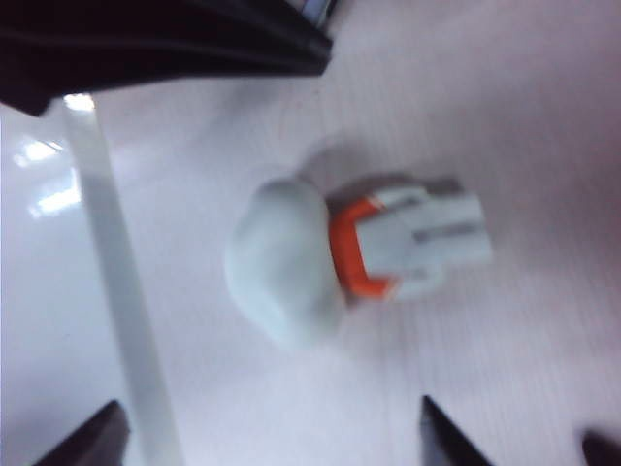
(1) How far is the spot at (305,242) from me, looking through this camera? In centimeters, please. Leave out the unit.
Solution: 14.5
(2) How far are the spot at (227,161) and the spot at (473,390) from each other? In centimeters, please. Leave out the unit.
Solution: 13.3
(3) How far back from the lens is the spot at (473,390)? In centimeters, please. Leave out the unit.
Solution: 15.4
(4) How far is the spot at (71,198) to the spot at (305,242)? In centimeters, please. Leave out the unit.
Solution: 14.3
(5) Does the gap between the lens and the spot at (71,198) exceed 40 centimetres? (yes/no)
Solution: no
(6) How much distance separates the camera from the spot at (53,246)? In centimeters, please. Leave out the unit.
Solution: 22.4
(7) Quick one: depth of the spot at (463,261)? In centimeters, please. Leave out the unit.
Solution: 15.8
